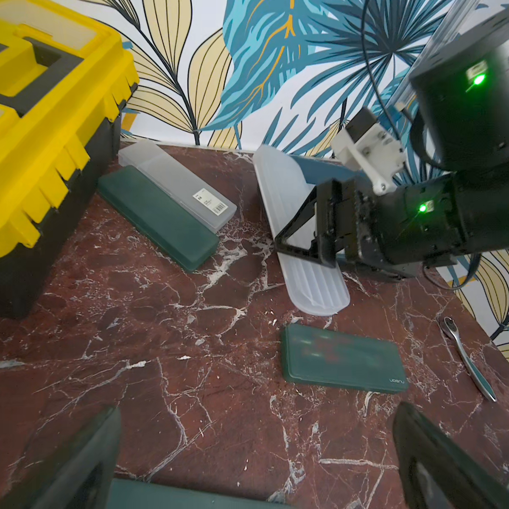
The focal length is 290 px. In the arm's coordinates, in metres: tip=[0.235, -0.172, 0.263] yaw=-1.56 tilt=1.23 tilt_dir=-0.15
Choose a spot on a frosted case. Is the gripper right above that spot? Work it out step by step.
Frosted case: pixel (317, 287)
Going straight down, the gripper lands at: (152, 482)
Gap right in the image: about 0.116 m
Gap up in the image: about 0.148 m
Image right, in the arm's axes = (cos(yaw), sin(yaw)) = (cos(-1.56), sin(-1.56)) = (0.011, -1.000)
Image up, in the arm's axes = (-sin(yaw), cos(yaw)) = (1.000, 0.011)
Move = gap right * image right + gap up * image up = 0.116 * (0.011, -1.000) + 0.148 * (1.000, 0.011) = (0.149, -0.114) m
New position = tip + move = (0.235, -0.172) + (0.149, -0.114) = (0.384, -0.286) m
Distance to move = sqrt(0.149^2 + (-0.114)^2) = 0.188 m
Lined up (within 0.02 m)? 0.188 >= 0.02, so no
